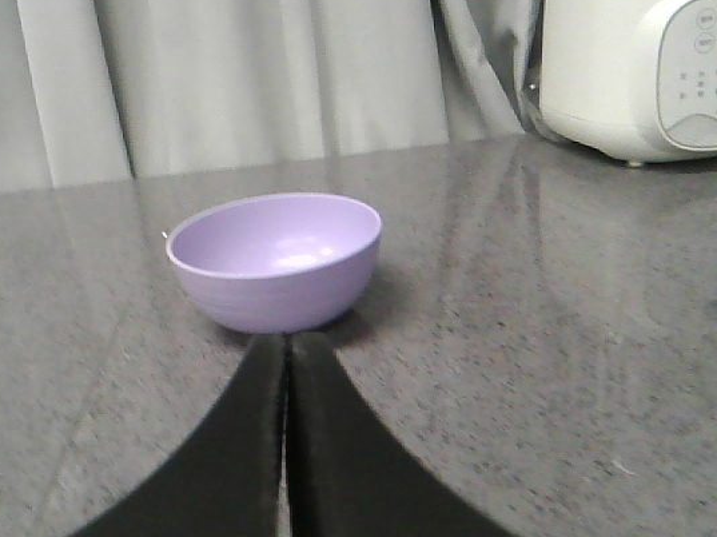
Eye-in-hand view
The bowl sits 34.1 cm from the gripper's fingertips.
